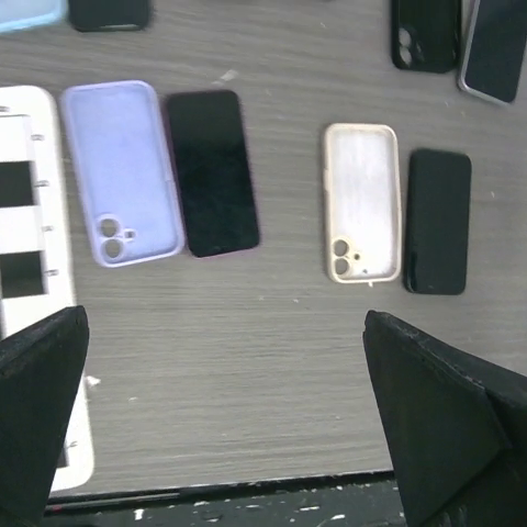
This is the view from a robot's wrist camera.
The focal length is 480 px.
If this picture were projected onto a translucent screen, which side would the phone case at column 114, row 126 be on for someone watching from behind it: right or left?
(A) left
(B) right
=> B
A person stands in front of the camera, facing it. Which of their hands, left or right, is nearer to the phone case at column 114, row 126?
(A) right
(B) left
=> A
